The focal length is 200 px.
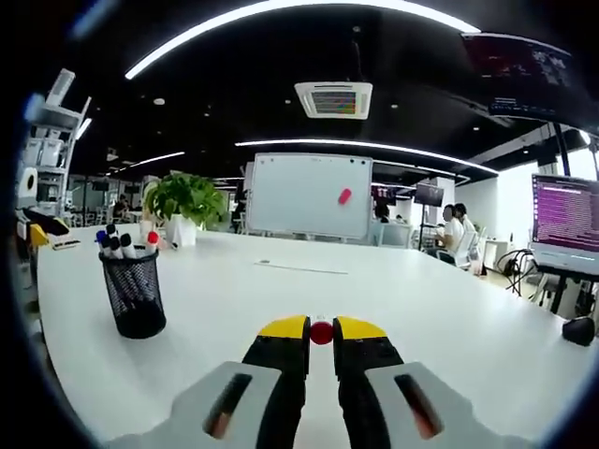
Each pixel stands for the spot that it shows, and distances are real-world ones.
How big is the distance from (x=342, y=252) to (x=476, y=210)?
5.630m

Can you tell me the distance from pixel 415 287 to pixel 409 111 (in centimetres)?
322.1

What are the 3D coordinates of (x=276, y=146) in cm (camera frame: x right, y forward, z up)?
(-90.9, 447.4, 200.9)

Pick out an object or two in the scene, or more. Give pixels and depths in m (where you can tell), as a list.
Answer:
- whiteboard (309, 195): 1.411 m
- thin strip (291, 268): 0.552 m
- red-ended marker (322, 331): 0.103 m
- pen holder (134, 295)

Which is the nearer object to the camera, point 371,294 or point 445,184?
point 371,294

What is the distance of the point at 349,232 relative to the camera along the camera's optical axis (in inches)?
54.60

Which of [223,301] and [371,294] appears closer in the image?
[223,301]

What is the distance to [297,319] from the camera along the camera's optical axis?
0.341ft

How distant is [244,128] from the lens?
135.26 inches

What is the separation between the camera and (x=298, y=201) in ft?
4.674

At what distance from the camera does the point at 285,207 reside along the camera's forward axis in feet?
4.722

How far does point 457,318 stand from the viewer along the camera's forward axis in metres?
0.245

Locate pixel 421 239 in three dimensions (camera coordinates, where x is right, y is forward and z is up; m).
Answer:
(1.930, 3.167, -0.203)

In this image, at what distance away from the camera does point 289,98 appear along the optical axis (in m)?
2.514

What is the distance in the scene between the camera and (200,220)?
26.95 inches

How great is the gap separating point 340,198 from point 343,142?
10.074 feet

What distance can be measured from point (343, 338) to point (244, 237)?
1.165 m

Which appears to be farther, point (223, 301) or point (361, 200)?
point (361, 200)
